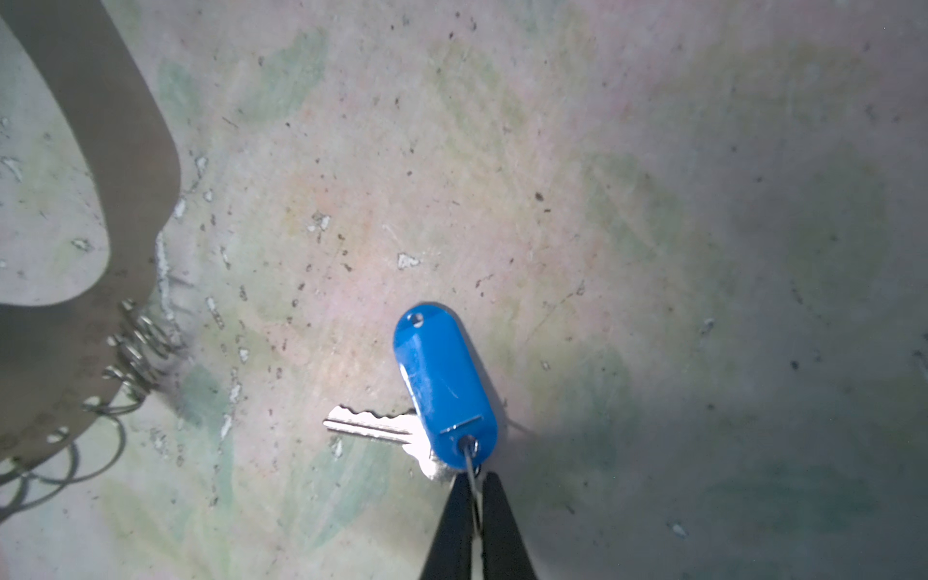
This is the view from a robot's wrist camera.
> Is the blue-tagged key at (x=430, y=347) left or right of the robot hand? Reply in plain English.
With respect to the fingers, the blue-tagged key at (x=430, y=347) is located on the left.
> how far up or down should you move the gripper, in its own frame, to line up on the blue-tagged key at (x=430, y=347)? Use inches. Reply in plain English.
The gripper's vertical error to the blue-tagged key at (x=430, y=347), expressed in its own frame, is 1.3 inches up.
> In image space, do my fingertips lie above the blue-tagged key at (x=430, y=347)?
No.
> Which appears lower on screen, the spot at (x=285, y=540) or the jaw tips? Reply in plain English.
In the photo, the spot at (x=285, y=540) appears lower than the jaw tips.
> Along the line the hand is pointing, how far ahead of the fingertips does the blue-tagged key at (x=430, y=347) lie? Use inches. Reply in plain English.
Along where the gripper points, the separation between its tips and the blue-tagged key at (x=430, y=347) is 0.8 inches.
